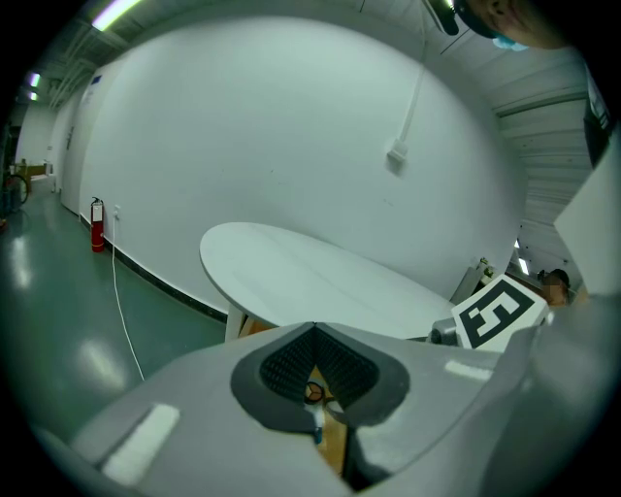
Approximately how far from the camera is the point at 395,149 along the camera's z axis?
0.558 meters

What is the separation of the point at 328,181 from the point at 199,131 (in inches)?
28.36

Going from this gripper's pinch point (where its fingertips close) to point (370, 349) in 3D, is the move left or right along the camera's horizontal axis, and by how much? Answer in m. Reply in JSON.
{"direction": "right", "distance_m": 0.022}

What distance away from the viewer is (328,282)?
277 millimetres

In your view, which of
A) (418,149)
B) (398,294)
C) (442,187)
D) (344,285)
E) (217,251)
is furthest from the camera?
(442,187)

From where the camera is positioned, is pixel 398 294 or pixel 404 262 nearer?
pixel 398 294

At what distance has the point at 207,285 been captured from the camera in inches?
29.23

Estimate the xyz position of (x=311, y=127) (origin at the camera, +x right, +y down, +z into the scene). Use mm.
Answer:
(-6, -553, 555)

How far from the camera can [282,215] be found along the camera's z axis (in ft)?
2.166

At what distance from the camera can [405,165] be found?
617mm

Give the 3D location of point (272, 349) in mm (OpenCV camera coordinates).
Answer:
(-21, 52, 64)

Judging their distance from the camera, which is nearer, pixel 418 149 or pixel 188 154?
pixel 188 154

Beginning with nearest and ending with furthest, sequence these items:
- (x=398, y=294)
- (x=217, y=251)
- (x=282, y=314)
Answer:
(x=282, y=314) → (x=217, y=251) → (x=398, y=294)

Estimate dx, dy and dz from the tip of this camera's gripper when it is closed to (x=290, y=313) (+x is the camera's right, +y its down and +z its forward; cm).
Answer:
(-3.4, 2.0, 4.8)

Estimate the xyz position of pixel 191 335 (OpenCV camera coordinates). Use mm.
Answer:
(-699, 499, 623)

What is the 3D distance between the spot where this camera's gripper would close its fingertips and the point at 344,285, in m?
0.197

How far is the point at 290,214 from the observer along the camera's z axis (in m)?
0.661

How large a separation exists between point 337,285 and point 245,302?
0.183 metres

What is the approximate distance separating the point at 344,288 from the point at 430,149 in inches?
36.22

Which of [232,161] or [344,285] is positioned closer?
[344,285]

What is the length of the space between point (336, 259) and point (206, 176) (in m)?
0.727

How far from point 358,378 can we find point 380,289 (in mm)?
345

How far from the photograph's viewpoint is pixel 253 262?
235 millimetres

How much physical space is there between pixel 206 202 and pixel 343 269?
0.715 meters

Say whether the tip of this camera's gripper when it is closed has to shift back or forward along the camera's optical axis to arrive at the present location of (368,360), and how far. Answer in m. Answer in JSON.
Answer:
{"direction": "back", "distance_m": 0.053}

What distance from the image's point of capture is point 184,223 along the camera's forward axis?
63.6 centimetres

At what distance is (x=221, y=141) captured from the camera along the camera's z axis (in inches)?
21.32
